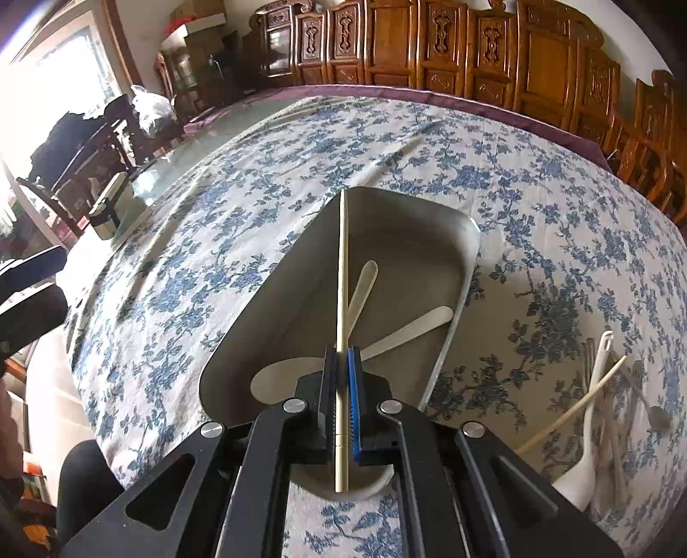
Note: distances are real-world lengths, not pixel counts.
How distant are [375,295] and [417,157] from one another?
23.9cm

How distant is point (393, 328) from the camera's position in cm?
19.4

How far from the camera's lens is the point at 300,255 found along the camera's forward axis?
0.193m

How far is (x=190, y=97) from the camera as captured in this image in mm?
1072

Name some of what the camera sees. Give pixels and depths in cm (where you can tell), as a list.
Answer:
- grey metal tray (454,227): 19.1 cm
- cream chopstick (342,266): 15.2 cm
- metal spoon (657,416)
- cream plastic spoon (275,378): 16.6 cm
- white spoon (588,436)

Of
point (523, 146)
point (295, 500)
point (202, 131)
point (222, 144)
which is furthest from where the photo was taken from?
point (202, 131)

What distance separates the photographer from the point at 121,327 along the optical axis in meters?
0.236

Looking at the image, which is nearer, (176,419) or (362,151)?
(176,419)

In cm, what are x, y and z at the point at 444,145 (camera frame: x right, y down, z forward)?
(15.9, -22.4, 34.6)

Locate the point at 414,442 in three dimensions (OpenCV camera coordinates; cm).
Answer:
(2.0, 4.2, 6.3)

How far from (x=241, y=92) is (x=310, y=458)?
1835 mm

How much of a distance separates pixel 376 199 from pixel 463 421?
0.186 m

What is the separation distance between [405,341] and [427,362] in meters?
0.022

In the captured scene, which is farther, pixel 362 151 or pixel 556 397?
pixel 362 151

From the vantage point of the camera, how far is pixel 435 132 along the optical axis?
375 mm

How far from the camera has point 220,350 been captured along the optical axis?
0.148 metres

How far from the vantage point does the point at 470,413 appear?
153 mm

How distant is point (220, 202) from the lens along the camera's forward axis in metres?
0.334
